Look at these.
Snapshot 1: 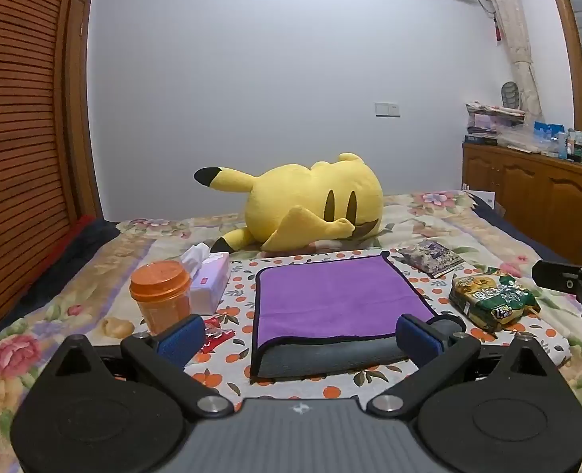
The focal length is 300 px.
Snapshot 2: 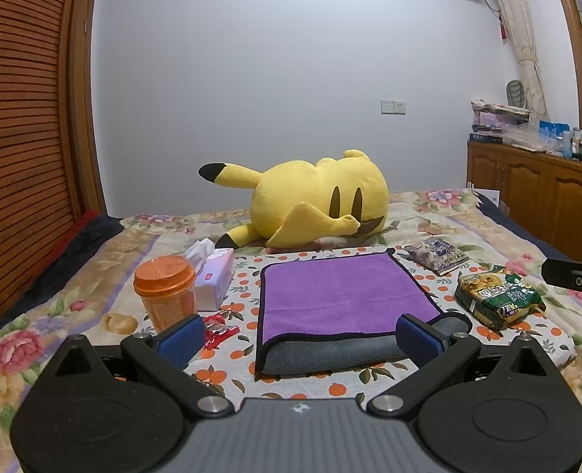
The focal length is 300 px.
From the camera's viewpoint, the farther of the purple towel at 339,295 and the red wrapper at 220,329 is the purple towel.
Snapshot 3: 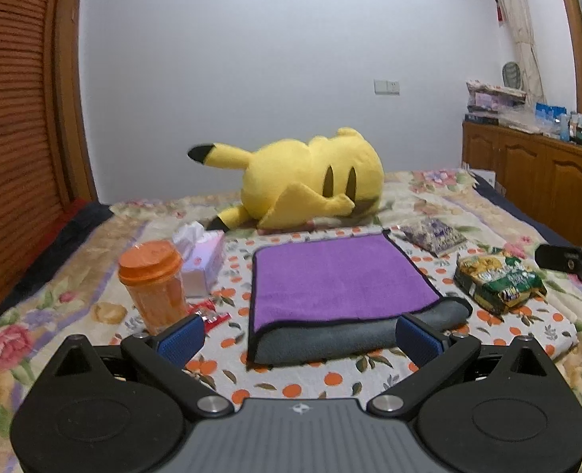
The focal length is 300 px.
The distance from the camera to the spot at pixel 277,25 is 146 centimeters.
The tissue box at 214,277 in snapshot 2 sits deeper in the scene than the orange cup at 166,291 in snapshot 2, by 17 centimeters.
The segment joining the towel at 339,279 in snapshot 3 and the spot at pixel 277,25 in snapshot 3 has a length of 167 centimeters.
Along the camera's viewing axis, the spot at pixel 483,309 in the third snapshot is 38 centimeters out.
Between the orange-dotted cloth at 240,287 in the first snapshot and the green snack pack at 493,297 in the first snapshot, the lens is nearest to the green snack pack.
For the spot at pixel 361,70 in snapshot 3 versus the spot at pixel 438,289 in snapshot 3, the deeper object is the spot at pixel 361,70 in snapshot 3.
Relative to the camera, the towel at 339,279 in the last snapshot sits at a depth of 49 centimeters.
